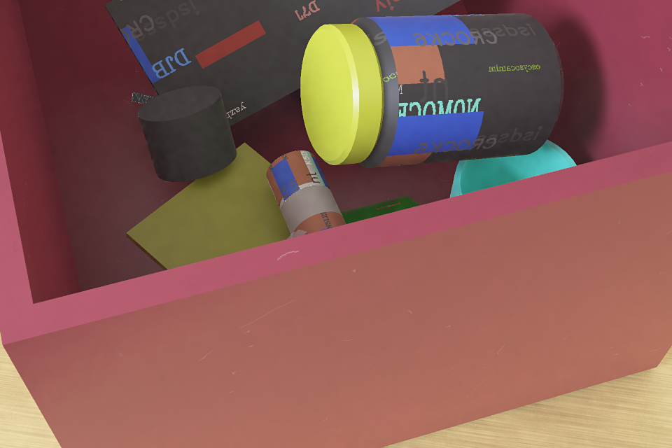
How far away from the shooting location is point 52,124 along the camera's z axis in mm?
665

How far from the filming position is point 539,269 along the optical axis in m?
0.437

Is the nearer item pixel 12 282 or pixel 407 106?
pixel 12 282

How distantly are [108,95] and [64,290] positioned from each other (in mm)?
206

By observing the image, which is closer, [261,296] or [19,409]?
[261,296]

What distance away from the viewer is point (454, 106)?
498mm

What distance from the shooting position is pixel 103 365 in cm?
39.3

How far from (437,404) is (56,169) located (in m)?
0.268

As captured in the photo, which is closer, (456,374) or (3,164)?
(3,164)

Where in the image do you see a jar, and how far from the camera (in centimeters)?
(430, 89), 49.1 centimeters

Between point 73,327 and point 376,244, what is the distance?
105mm

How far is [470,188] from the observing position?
1.995 feet

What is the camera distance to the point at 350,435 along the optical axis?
0.539 meters

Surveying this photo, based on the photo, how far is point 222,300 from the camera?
1.239 ft

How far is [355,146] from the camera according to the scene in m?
0.493

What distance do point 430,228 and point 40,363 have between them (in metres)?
0.141

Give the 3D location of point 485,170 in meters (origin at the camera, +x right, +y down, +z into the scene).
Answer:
(0.081, -0.029, 0.599)

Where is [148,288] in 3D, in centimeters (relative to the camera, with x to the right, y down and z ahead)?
(-6.2, 2.1, 36.9)
